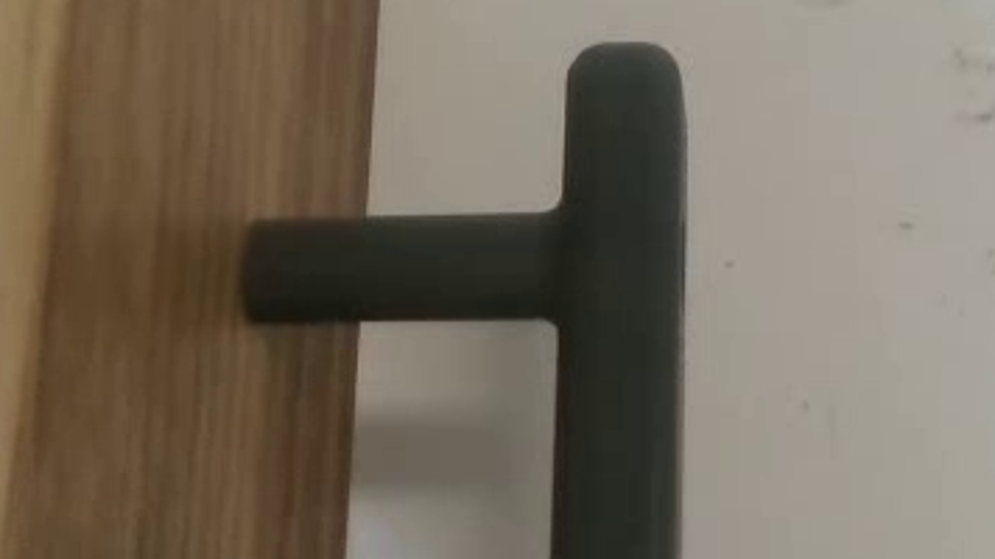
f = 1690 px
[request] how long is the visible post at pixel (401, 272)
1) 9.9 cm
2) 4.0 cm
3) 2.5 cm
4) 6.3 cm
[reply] 2) 4.0 cm
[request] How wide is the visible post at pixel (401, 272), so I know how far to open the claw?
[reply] 1.3 cm
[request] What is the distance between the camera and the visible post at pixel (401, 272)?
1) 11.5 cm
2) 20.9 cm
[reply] 2) 20.9 cm
